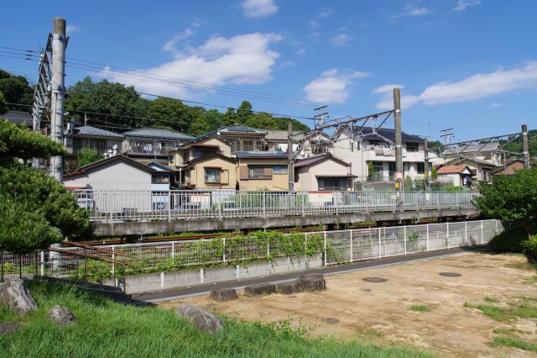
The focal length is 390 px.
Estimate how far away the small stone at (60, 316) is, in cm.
512.5
